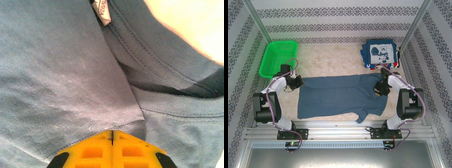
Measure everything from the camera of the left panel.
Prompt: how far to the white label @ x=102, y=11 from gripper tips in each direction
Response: In the tool frame, the white label @ x=102, y=11 is offset from the fingertips by 0.3 inches left, 3.0 inches up and 1.0 inches forward.

